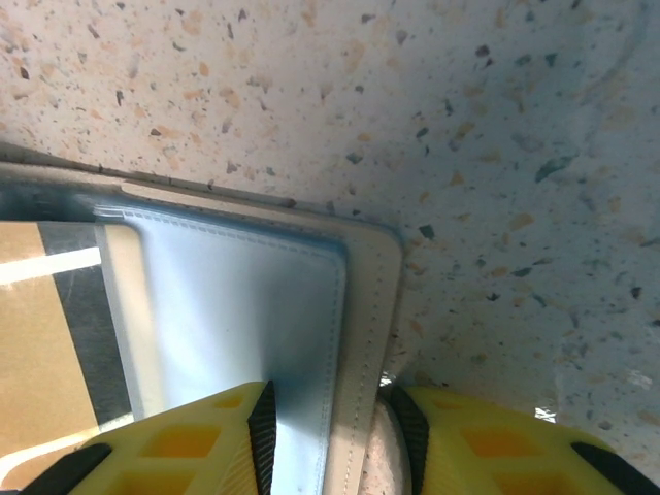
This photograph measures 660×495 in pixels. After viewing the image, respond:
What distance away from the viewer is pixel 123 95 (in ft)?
0.247

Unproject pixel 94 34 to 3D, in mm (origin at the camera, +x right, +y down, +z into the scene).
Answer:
(-43, -39, 72)

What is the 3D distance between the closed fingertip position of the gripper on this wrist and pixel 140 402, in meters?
0.055

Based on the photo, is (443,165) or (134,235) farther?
(134,235)

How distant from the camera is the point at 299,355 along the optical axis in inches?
3.47

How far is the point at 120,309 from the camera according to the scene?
0.094m

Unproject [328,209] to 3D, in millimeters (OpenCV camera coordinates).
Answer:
(-1, -8, 74)

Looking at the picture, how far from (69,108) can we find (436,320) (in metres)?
0.084

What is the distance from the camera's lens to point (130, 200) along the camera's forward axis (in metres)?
0.084

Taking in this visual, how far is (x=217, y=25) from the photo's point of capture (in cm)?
6.5

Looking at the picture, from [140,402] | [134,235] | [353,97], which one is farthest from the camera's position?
[140,402]

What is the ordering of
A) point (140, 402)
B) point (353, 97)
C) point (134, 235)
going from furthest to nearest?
point (140, 402) → point (134, 235) → point (353, 97)

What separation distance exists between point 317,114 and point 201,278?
4.2 centimetres

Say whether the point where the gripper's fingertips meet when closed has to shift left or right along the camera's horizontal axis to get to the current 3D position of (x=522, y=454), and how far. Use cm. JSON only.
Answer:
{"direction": "right", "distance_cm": 2.8}

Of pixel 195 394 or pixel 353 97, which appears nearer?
pixel 353 97

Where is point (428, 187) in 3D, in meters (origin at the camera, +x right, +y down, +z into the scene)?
(0.016, -0.011, 0.067)

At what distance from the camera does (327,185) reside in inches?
2.83

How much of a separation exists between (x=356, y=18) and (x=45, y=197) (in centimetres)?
7.6

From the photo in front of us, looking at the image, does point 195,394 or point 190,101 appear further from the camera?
point 195,394

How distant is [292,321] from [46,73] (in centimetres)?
6.9

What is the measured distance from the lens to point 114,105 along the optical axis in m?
0.077

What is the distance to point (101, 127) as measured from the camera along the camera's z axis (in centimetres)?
8.0

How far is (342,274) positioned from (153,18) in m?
0.055

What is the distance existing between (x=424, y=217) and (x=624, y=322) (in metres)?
0.038

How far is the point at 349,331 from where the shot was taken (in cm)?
8.4

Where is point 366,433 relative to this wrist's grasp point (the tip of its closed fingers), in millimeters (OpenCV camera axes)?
(7, 8, 2)
